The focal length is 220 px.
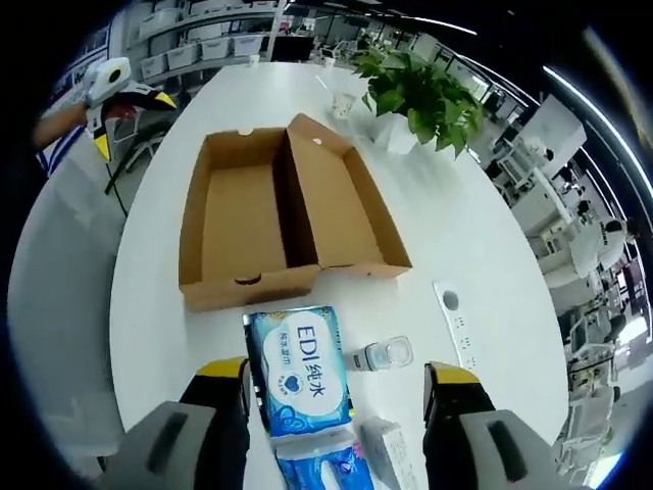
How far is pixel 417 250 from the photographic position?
0.395 metres

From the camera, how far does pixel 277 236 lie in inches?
12.87

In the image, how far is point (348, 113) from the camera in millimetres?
619

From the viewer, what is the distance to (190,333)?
228 millimetres

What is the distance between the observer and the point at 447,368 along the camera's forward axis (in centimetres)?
9.0

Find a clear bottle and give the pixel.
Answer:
(380, 354)

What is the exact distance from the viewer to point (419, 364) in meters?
0.291

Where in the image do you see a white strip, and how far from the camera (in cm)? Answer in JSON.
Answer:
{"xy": [456, 322], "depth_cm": 34.3}

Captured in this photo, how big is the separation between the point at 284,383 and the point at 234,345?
103 mm

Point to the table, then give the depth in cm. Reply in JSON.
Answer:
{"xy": [480, 245], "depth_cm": 47.0}

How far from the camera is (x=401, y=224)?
416mm

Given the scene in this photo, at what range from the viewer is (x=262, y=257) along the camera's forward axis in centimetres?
30.4

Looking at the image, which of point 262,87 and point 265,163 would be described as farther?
point 262,87

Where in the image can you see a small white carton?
[388,447]

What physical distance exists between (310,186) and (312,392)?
257mm

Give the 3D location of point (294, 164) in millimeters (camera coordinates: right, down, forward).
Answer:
(-64, -144, 291)

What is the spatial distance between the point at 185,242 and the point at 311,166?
0.221 m

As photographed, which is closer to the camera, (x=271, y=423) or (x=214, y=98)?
(x=271, y=423)

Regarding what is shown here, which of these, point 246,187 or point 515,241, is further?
point 515,241

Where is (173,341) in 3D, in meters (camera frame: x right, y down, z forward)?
(-0.220, 0.106, 0.214)

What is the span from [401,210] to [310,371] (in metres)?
0.364
